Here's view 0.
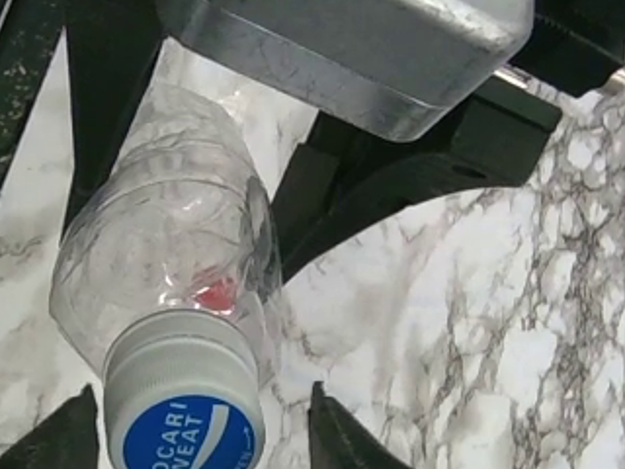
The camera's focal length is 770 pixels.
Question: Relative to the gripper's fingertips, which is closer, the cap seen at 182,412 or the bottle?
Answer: cap

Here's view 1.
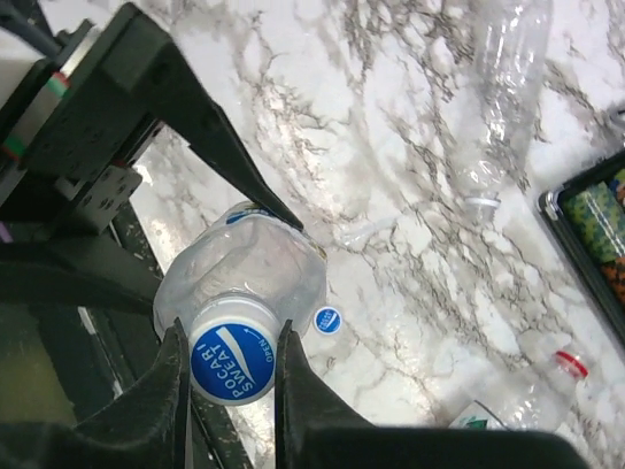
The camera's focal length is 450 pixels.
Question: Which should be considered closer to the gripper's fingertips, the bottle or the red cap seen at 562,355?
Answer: bottle

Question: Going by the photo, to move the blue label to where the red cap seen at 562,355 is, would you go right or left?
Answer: right

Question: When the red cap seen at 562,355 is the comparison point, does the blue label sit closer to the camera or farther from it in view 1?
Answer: closer

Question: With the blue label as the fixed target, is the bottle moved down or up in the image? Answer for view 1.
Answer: down

